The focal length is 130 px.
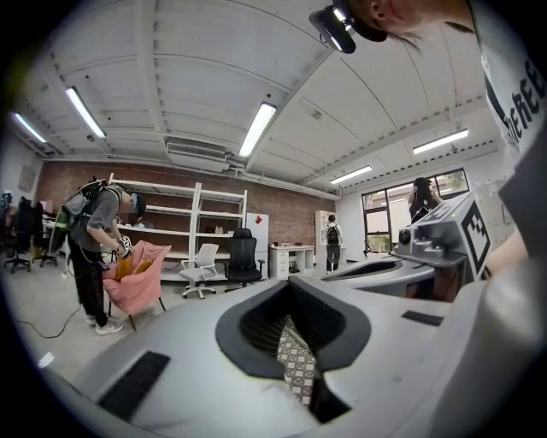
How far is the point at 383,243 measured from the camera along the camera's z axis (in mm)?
3197

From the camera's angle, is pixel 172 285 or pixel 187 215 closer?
pixel 172 285

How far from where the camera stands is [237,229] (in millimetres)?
2013

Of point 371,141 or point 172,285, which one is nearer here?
point 172,285

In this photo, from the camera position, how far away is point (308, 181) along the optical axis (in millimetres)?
3419

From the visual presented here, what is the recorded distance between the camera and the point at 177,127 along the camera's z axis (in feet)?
4.83

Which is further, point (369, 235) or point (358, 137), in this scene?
point (369, 235)

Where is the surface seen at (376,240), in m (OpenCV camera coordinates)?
(2.998, 0.793, 3.388)

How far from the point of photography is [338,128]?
1.66 meters

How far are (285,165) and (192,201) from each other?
2.20 m

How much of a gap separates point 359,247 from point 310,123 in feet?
12.68

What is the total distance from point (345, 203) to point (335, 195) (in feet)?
1.52

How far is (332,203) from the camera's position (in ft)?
14.82

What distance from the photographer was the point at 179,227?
2.10 m

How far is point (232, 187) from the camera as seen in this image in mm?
2779

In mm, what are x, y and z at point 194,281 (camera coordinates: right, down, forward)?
(-1143, 879, 1411)

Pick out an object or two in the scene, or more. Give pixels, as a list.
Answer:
- pink chair [139, 278]
- person [90, 249]

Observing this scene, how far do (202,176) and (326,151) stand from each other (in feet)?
8.64
